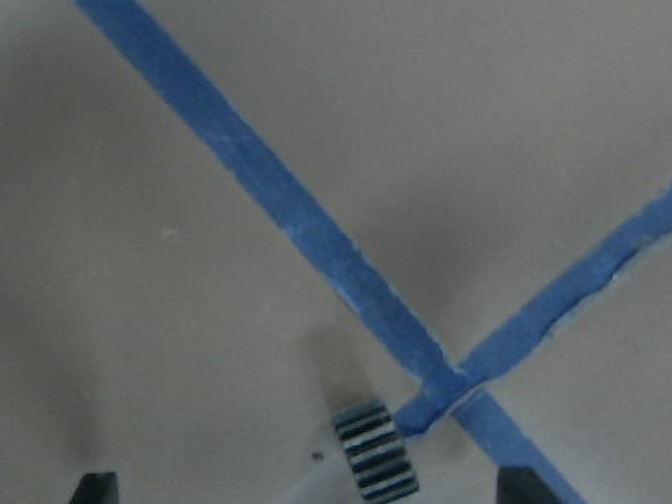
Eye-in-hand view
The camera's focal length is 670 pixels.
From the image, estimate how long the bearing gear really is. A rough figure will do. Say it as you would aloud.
one inch
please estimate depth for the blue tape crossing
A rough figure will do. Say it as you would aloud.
six inches
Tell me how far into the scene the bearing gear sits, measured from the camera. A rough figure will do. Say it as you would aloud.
six inches
